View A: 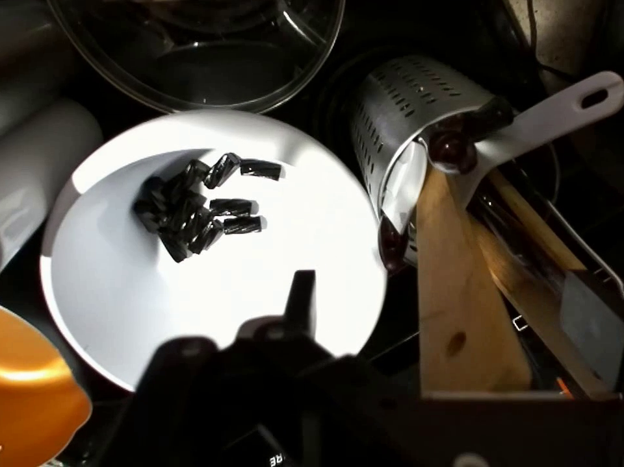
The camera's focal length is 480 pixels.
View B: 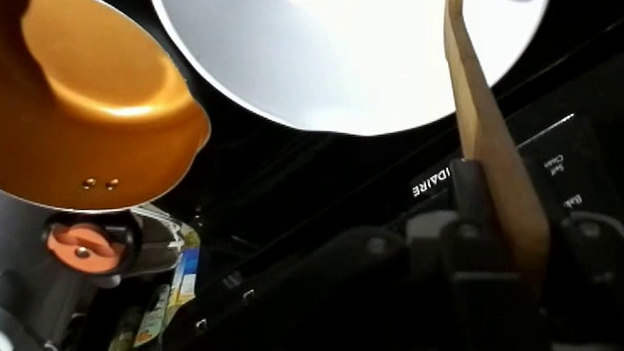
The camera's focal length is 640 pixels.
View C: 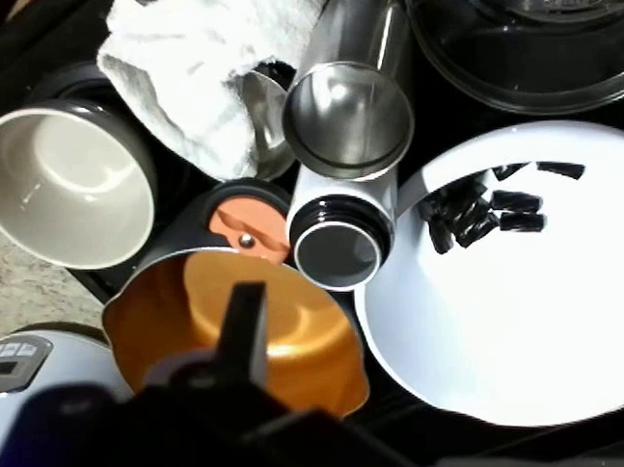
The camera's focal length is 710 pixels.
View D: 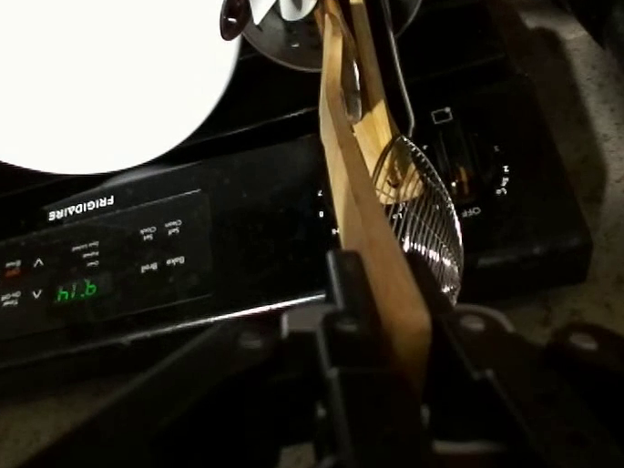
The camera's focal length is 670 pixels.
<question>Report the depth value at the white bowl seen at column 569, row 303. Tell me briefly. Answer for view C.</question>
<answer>67 centimeters.</answer>
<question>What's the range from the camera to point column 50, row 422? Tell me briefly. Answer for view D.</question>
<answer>I'd say 56 centimeters.</answer>
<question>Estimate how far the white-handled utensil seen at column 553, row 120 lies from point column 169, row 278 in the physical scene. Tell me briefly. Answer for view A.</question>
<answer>About 41 centimeters apart.</answer>
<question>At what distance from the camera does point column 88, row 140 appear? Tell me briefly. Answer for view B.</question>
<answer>Estimated at 64 centimeters.</answer>
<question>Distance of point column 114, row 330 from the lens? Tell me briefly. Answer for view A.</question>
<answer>44 centimeters from the camera.</answer>
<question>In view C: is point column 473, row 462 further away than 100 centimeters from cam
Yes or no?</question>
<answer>no</answer>
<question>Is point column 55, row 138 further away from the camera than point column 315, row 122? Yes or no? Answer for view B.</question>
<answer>yes</answer>
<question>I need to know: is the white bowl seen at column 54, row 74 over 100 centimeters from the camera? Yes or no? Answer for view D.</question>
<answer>no</answer>
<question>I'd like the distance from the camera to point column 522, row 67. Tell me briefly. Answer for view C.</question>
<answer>About 58 centimeters from the camera.</answer>
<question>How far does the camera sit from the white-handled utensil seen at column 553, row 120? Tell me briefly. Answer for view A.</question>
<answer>The white-handled utensil seen at column 553, row 120 sits about 22 centimeters away.</answer>
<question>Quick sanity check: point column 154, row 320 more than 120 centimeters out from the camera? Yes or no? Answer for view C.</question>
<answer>no</answer>
